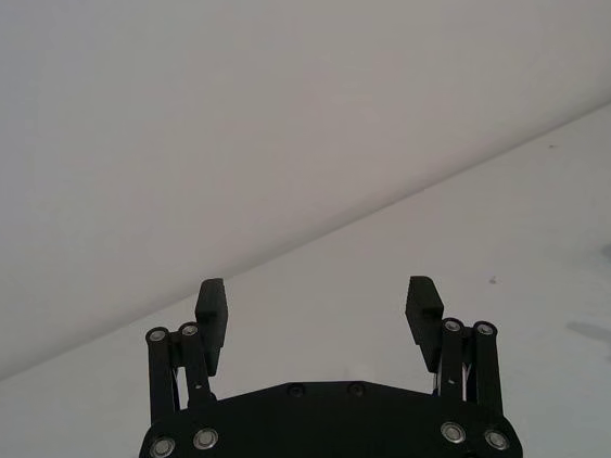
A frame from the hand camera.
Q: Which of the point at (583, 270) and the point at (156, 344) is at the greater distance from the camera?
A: It's the point at (583, 270).
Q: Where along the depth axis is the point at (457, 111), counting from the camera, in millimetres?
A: It's about 531 millimetres away.
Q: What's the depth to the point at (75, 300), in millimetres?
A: About 399 millimetres from the camera.
